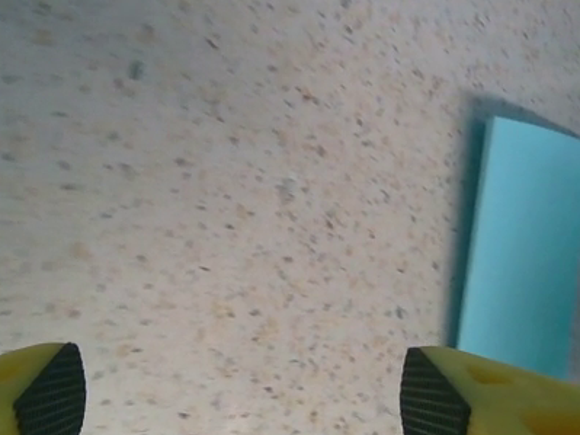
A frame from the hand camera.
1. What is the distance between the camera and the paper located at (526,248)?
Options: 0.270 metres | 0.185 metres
0.270 metres
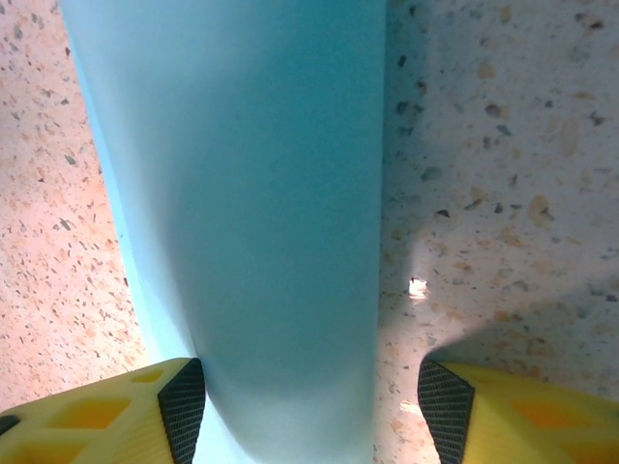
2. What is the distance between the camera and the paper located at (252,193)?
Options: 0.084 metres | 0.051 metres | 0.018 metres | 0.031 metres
0.084 metres
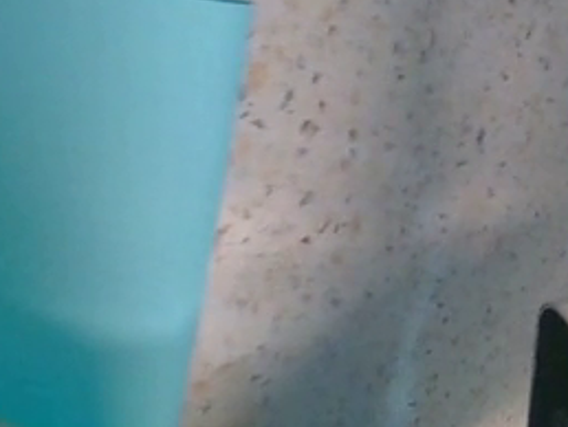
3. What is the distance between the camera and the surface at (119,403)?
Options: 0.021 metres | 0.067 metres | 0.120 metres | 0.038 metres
0.120 metres
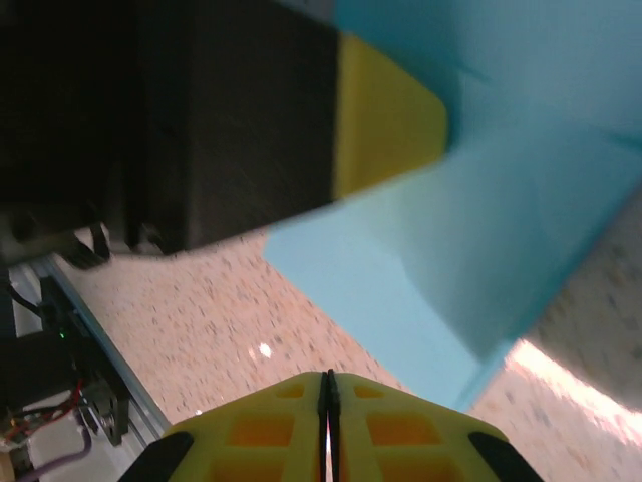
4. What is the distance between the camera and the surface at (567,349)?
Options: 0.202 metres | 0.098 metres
0.098 metres
